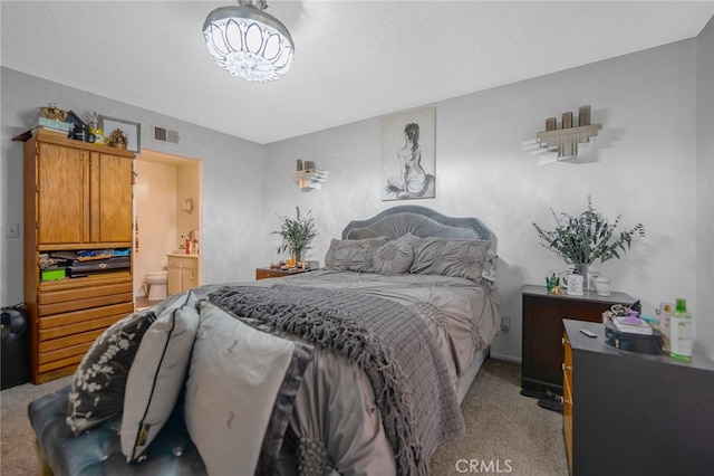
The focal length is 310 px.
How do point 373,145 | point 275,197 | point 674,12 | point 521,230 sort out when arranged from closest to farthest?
point 674,12 → point 521,230 → point 373,145 → point 275,197

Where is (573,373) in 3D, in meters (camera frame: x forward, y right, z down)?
(1.34, 0.94, 0.59)

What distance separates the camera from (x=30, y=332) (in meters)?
2.51

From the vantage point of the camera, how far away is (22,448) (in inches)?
66.1

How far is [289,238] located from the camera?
4.39 meters

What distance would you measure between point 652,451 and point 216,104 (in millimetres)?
4170

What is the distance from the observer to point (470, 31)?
2168 millimetres

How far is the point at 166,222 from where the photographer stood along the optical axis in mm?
5508

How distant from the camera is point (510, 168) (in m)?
2.94

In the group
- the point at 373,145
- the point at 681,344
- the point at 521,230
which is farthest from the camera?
the point at 373,145

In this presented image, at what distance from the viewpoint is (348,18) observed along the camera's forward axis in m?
2.03

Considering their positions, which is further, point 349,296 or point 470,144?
point 470,144

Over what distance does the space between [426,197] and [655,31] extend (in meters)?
2.08

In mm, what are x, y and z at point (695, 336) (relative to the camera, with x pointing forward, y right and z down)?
(2109, 2312, 674)

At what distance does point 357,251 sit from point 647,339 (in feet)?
7.51

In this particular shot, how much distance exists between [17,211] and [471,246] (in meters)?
3.98

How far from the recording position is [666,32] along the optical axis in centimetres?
218

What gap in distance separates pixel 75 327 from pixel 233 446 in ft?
9.15

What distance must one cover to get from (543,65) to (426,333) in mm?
2580

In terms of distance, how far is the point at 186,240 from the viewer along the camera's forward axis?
204 inches

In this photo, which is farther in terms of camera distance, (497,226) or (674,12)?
(497,226)

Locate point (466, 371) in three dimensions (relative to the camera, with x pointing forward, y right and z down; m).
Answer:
(2.02, 0.72, 0.87)
